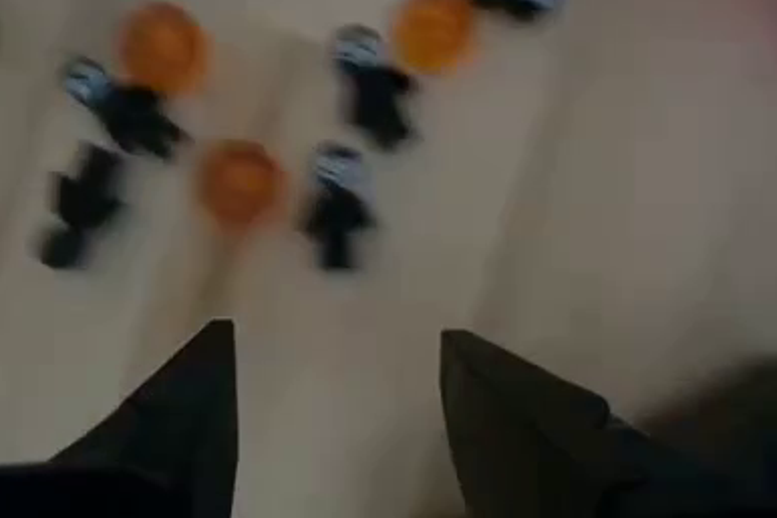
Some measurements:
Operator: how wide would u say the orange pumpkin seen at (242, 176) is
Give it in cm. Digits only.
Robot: 2.4
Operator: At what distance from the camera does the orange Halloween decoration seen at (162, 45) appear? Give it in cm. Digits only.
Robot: 17.9
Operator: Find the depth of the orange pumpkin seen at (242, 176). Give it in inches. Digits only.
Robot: 7.2
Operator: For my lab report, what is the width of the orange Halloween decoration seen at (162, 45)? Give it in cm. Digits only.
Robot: 2.3
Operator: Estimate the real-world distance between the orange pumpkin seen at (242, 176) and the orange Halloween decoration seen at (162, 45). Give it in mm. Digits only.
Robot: 42
